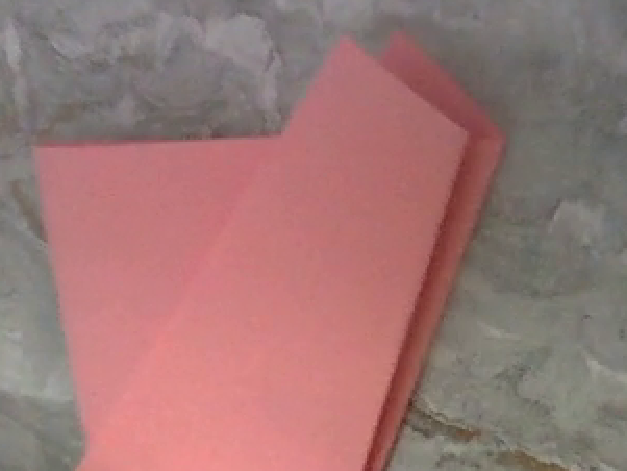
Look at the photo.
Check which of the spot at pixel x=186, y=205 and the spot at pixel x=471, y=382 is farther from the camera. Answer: The spot at pixel x=186, y=205.
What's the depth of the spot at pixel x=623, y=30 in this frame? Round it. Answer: 8 cm.
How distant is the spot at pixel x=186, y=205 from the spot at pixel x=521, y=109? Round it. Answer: 5 cm.
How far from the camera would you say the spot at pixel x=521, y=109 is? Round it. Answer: 9 cm.
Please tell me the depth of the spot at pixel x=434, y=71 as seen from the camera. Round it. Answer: 9 cm.
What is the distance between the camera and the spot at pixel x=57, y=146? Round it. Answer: 14 cm.
